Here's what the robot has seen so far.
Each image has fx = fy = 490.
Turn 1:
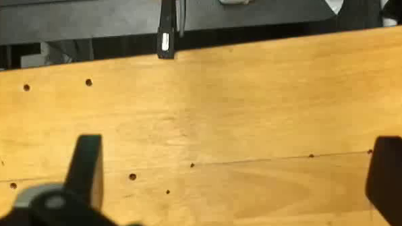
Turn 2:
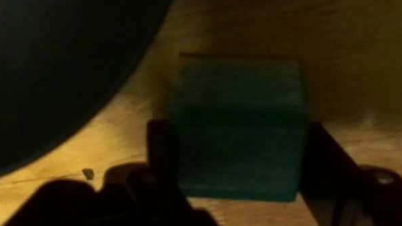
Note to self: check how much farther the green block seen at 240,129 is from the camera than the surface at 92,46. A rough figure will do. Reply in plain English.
The depth of the green block seen at 240,129 minus the depth of the surface at 92,46 comes out to 0.03 m.
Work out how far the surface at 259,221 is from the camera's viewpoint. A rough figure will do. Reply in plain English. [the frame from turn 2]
Judging by eye, the surface at 259,221 is 0.21 m from the camera.
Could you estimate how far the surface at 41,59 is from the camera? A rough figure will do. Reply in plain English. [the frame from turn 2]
Along the camera's viewing axis, the surface at 41,59 is 0.13 m out.
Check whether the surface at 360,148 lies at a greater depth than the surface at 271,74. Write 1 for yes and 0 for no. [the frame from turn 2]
1
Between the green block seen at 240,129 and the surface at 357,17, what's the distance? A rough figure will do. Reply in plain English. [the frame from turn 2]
The actual distance between the green block seen at 240,129 and the surface at 357,17 is close to 0.05 m.
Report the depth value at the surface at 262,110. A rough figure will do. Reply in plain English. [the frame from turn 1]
The surface at 262,110 lies at roughly 0.61 m from the camera.
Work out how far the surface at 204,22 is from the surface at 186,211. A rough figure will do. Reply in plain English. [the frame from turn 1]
Measured point to point, the surface at 204,22 and the surface at 186,211 are 0.24 m apart.
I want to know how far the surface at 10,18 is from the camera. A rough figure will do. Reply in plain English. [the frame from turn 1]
The surface at 10,18 is at a depth of 0.59 m.
